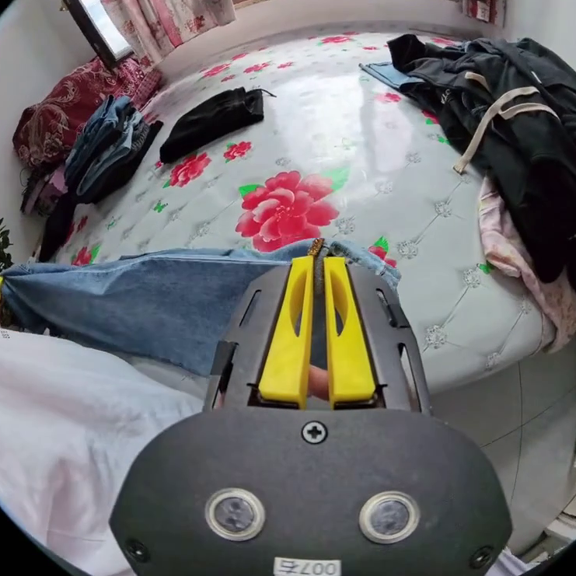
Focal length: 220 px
<question>Is the distance from the camera to the point at <182, 176> greater than the distance to the point at <324, 164>?</question>
<answer>Yes.</answer>
<question>Please tell me the depth of the point at <473, 107> as seen from the camera. Measure in inches. Just the number.</question>
<answer>9.4</answer>
<question>Estimate the camera's range to the point at <317, 123>. Measure in inches. Just the number.</question>
<answer>18.3</answer>
<question>As seen in the photo, which lies farther from the camera: the point at <475, 242> or the point at <199, 125>?</question>
<answer>point at <199, 125></answer>
<question>Give the depth of the point at <250, 71> relative to the camera. Measure in inches. Just the number.</question>
<answer>28.8</answer>
<question>Compute the norm of the vector from the point at <324, 164> to the point at <317, 123>. Measure in inches. Just the number.</question>
<answer>6.8</answer>
